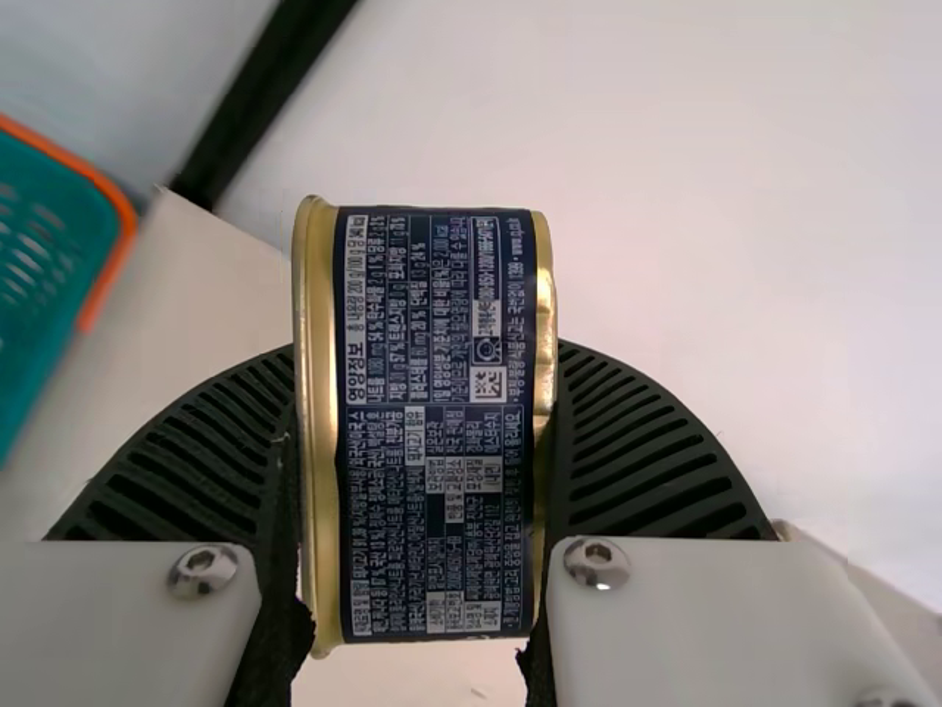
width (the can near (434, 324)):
4.5 cm.
